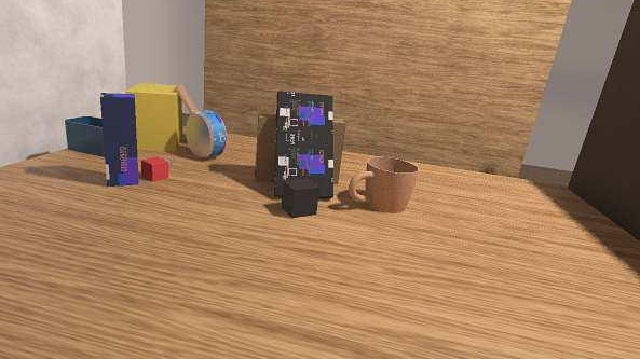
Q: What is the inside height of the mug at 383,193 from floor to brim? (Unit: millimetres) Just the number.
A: 61
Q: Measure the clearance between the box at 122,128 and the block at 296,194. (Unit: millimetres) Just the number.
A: 208
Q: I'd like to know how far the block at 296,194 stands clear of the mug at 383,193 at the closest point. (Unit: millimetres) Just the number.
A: 45
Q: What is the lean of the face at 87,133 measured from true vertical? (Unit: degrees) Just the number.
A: 0
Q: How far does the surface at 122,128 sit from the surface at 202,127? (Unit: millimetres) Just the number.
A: 157
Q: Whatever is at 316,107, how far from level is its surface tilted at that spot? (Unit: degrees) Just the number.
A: 60
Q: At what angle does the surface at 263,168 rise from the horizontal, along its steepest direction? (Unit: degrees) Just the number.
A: 90
